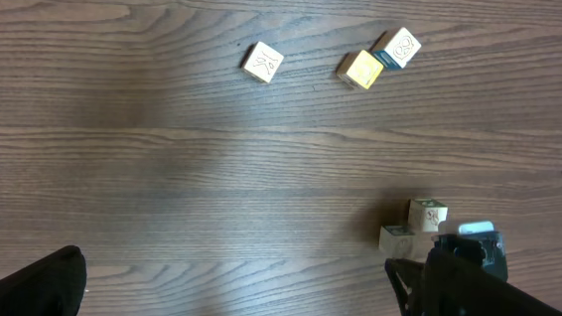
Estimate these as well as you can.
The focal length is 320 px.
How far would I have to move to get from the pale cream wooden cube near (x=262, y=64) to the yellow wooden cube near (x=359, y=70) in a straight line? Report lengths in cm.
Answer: Roughly 10.0 centimeters in a straight line.
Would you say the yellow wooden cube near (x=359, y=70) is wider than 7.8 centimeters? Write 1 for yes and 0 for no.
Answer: 0
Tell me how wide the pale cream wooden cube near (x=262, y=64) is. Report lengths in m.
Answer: Best guess: 0.029 meters.
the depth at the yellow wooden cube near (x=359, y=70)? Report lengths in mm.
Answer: About 327 millimeters from the camera.
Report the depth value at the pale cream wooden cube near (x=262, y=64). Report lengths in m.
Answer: Roughly 0.315 meters.
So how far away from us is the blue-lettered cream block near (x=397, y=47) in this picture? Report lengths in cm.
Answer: 32.6 centimeters, roughly.
